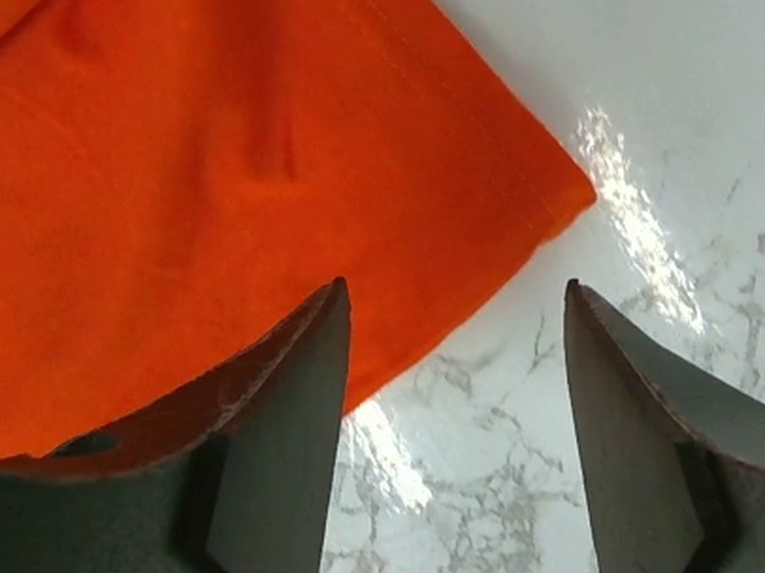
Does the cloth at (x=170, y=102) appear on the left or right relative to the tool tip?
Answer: left
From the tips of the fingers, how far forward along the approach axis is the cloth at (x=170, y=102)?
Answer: around 0.053 m
